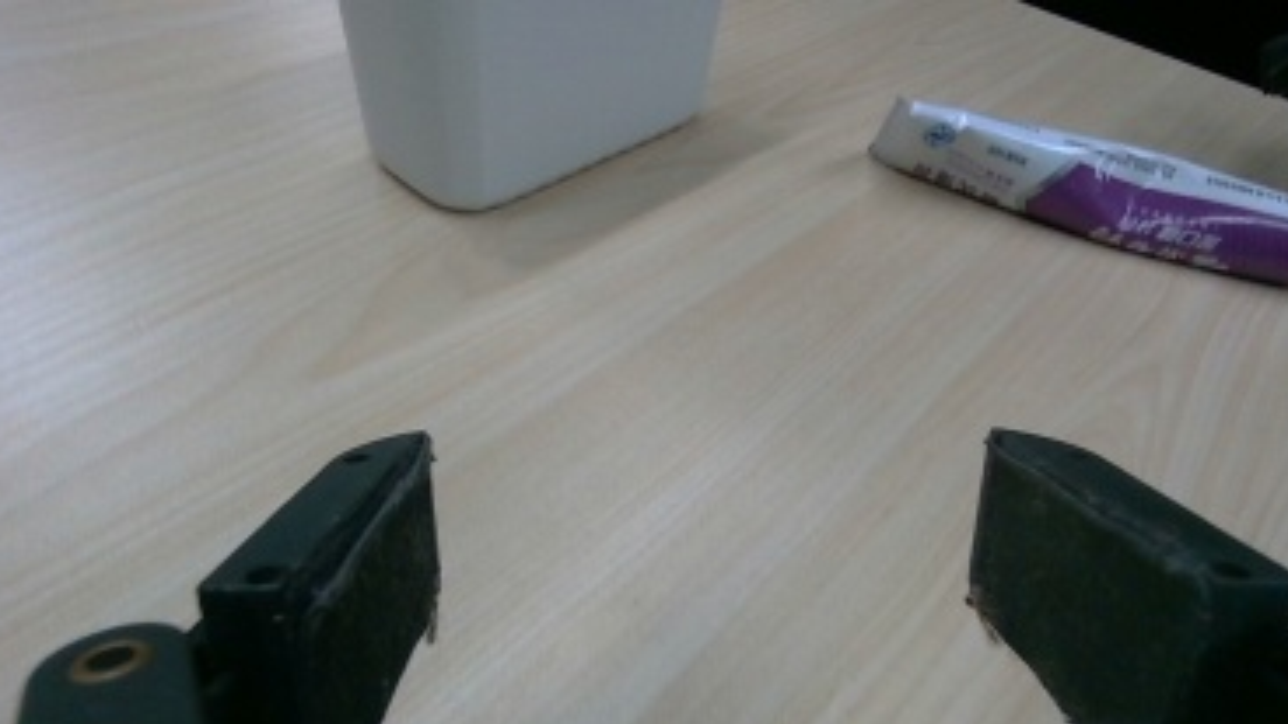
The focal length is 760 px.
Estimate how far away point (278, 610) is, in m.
0.063
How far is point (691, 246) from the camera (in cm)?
28.1
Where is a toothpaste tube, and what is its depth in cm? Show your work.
Location: (1118, 194)
Endpoints: (1120, 247), (1147, 153)
Span in pixels = √((1147 − 1120)² + (247 − 153)²) = 98 px
Real span ≈ 3.7 cm
Depth = focal length × real span / span in pixels = 760 × 3.7 / 98 = 28.7 cm
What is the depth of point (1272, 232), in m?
0.291
